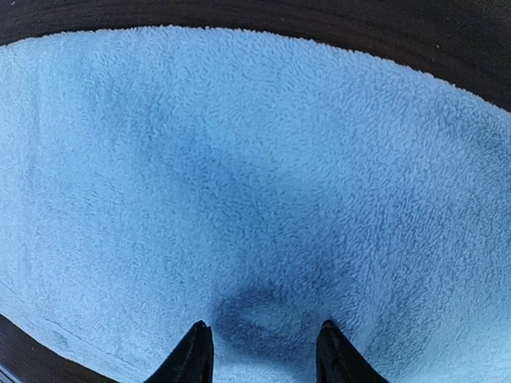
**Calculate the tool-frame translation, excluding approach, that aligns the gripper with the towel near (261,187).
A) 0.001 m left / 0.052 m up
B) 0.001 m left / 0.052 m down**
A)

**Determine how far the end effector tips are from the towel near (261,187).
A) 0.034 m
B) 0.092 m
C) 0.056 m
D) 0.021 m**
C)

